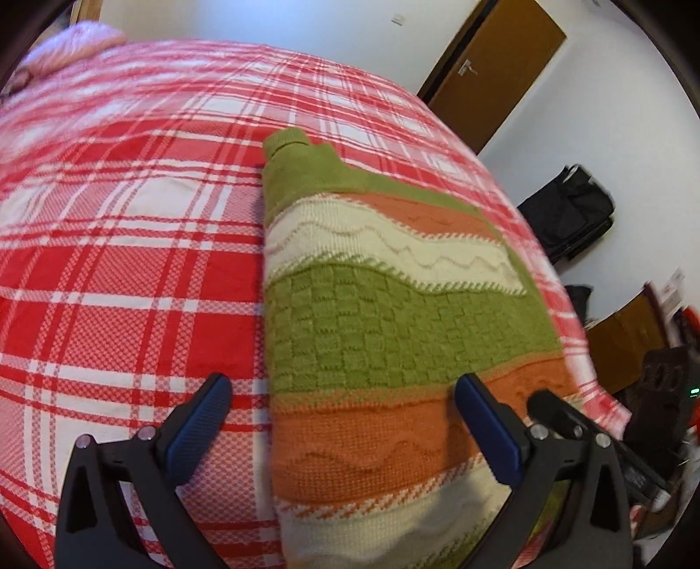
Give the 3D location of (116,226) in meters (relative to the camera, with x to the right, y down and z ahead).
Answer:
(-0.130, -0.041, 0.110)

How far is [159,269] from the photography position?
11.1 centimetres

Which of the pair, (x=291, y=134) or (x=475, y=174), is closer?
(x=291, y=134)

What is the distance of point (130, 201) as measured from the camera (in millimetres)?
122

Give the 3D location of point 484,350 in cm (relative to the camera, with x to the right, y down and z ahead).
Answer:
(7.5, 2.7, 12.5)

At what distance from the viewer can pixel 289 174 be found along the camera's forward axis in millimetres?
140

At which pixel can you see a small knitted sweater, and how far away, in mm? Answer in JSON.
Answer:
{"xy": [376, 315], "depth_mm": 103}

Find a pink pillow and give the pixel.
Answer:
[75, 46]

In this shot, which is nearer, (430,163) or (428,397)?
(428,397)

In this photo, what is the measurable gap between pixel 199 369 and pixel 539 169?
2487 millimetres

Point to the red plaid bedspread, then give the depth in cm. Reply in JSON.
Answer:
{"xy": [123, 272], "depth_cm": 10.1}

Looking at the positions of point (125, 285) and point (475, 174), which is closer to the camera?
point (125, 285)

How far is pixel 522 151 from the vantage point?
1.713 metres

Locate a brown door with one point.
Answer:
(495,75)

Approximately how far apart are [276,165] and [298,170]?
0.065 ft

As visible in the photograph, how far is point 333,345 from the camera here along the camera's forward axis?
91 millimetres

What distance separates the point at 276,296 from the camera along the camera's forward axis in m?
0.105

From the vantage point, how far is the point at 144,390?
0.082 meters

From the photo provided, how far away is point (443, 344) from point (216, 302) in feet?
0.346

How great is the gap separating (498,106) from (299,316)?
2.567 m

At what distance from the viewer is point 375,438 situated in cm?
8.0
